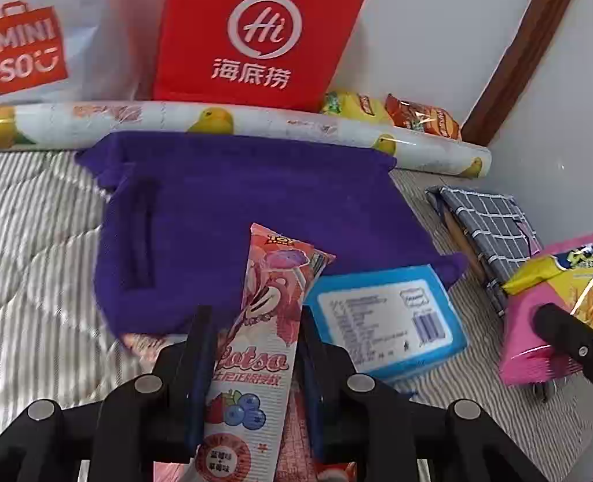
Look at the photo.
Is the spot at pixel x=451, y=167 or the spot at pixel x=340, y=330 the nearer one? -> The spot at pixel x=340, y=330.
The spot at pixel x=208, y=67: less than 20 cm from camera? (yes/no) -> No.
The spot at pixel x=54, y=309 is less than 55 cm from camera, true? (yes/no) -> Yes.
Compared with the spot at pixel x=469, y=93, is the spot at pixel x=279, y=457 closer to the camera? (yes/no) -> Yes.
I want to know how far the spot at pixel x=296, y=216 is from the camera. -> Roughly 38.5 cm.
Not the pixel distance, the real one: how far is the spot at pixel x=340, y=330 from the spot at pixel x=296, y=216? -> Roughly 17.3 cm.
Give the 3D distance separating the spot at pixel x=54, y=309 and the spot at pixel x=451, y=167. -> Roughly 61.6 cm.
